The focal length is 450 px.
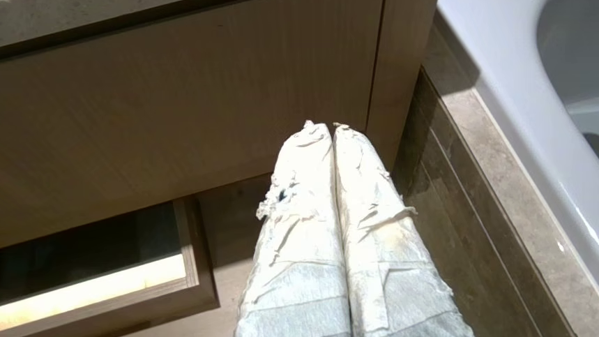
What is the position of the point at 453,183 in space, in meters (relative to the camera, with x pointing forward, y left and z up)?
(0.593, -0.200, -0.019)

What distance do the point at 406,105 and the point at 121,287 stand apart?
624 millimetres

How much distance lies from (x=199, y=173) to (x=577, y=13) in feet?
2.075

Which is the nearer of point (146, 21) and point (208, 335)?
point (146, 21)

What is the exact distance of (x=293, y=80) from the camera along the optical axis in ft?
1.674

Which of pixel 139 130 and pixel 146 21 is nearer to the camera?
pixel 146 21

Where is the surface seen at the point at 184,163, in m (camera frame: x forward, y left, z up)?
(0.598, 0.154, 0.006)

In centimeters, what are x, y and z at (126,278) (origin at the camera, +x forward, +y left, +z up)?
(86.9, 33.7, -21.4)

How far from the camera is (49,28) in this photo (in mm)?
339

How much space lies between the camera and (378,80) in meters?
0.561

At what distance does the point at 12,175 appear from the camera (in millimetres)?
507

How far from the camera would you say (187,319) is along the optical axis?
774 millimetres

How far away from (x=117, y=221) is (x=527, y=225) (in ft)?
2.455

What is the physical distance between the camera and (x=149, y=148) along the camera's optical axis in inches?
21.42

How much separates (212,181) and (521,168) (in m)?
0.412

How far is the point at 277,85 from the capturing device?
509 millimetres

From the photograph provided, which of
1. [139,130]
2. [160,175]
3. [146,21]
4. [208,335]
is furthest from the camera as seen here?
[208,335]

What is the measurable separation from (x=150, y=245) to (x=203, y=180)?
1.035 ft

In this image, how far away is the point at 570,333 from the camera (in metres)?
0.431

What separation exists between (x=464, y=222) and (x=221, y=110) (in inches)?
13.59

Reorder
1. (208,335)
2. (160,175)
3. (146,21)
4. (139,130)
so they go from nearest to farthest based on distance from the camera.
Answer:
(146,21) < (139,130) < (160,175) < (208,335)

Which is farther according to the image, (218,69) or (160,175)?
(160,175)

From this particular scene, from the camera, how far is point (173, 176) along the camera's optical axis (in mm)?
622
